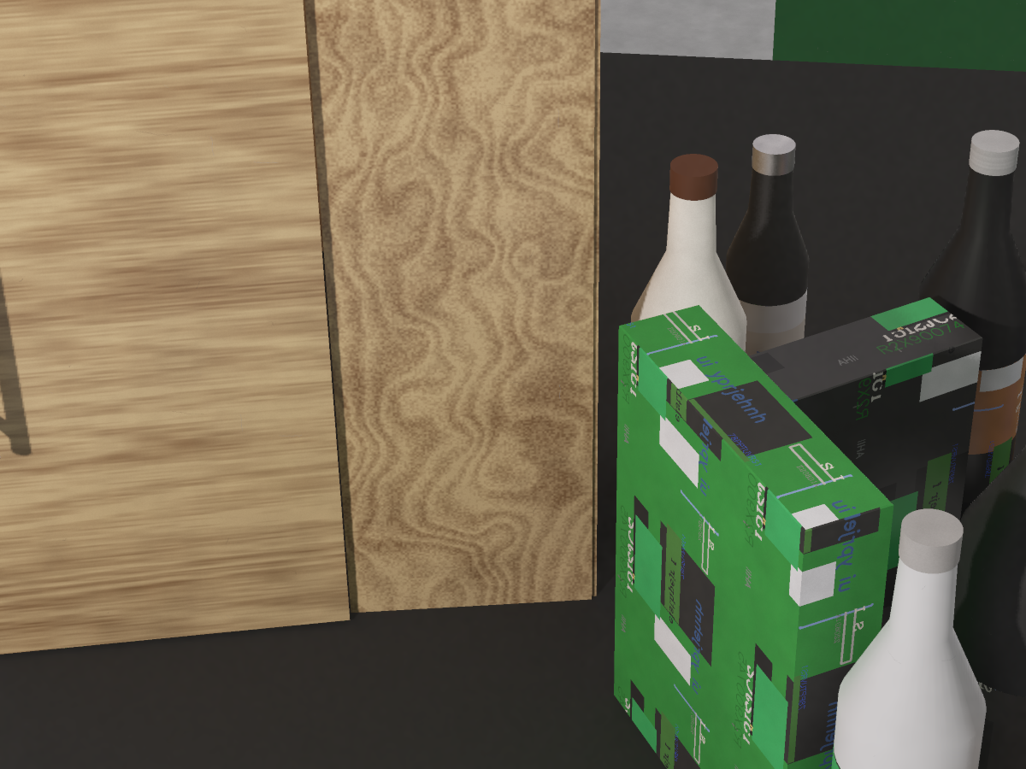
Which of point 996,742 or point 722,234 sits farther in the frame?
point 722,234

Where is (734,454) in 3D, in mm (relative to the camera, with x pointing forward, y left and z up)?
(1163, -117, -37)

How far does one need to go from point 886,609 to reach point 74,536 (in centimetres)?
54.2

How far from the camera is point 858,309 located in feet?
5.916

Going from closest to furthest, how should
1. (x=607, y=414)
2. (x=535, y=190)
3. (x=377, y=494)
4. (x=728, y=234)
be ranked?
1. (x=535, y=190)
2. (x=377, y=494)
3. (x=607, y=414)
4. (x=728, y=234)

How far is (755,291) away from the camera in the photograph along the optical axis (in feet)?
5.223

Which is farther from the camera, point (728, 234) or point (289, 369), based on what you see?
point (728, 234)

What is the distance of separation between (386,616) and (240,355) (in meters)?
0.237

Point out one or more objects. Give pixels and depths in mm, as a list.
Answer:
- bottle [915, 667]: 1109 mm

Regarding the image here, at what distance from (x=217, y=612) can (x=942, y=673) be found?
0.547m

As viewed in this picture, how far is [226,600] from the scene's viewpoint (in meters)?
1.466

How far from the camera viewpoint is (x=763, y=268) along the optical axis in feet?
5.191

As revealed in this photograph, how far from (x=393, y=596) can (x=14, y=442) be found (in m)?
0.281

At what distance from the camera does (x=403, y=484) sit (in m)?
1.442

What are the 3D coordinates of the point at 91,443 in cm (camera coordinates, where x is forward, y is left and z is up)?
(138.2, 26.3, -3.7)

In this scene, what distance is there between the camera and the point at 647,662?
4.452 ft

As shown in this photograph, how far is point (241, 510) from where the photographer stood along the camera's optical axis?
56.14 inches

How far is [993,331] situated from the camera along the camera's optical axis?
56.89 inches
